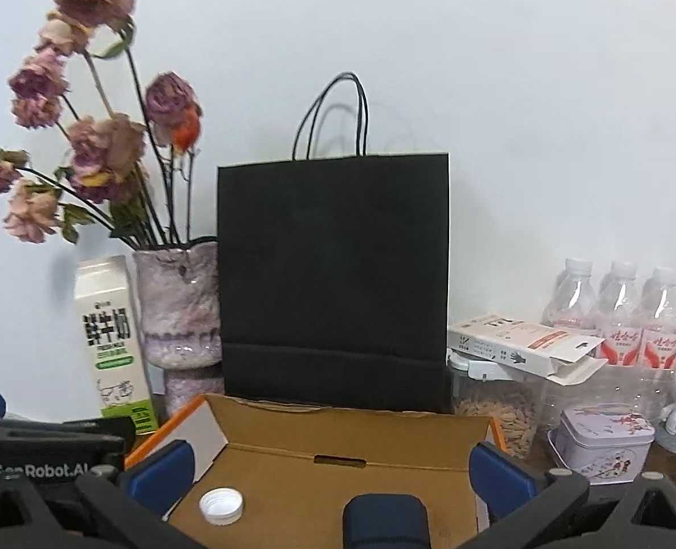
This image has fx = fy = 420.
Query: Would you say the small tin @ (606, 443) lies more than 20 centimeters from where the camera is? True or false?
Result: true
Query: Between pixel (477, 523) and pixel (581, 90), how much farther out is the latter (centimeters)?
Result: I'd say 9.9 centimeters.
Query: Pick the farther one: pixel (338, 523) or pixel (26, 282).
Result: Pixel (26, 282), it's more distant.
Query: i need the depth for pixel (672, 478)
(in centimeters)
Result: Approximately 33.7 centimeters.
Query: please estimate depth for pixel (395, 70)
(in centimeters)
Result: About 48.3 centimeters from the camera.
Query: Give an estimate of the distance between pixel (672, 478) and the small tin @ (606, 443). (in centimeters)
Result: approx 13.0 centimeters
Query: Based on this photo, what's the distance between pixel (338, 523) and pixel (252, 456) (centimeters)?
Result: I get 14.9 centimeters.
